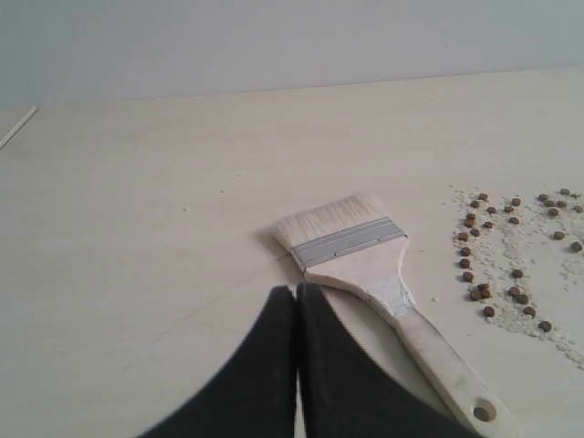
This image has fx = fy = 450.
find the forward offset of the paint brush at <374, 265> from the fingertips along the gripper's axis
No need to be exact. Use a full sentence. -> The fingertips would draw even with the paint brush at <374, 265> after a forward move of 210 mm.
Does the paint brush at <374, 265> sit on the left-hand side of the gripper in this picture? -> No
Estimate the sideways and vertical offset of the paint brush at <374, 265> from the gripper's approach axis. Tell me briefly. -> You'd move 64 mm to the right and 100 mm down.
